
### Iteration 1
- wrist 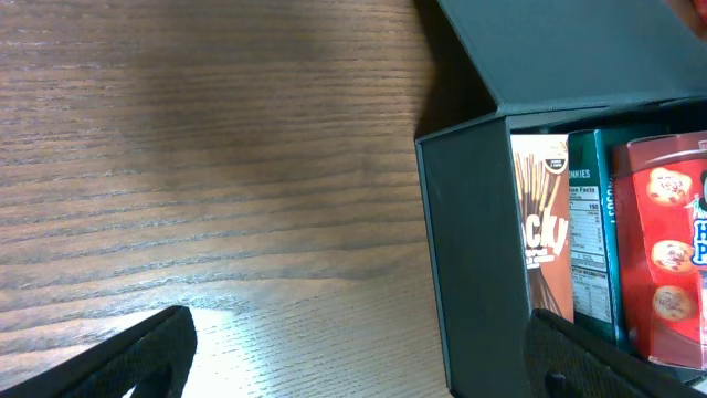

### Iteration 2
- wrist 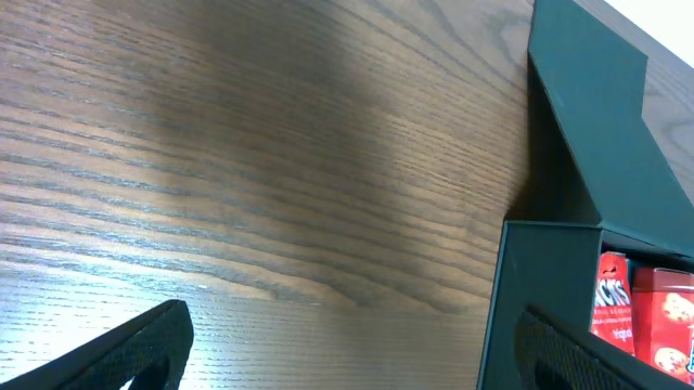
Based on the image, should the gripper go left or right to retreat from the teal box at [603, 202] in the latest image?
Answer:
left
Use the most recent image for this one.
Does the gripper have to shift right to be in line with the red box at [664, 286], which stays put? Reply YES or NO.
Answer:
YES
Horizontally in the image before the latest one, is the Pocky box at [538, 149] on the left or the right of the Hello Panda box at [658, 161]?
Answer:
left
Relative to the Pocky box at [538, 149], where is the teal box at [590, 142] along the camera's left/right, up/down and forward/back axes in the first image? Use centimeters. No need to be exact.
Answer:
right 4cm, up 0cm and forward 0cm
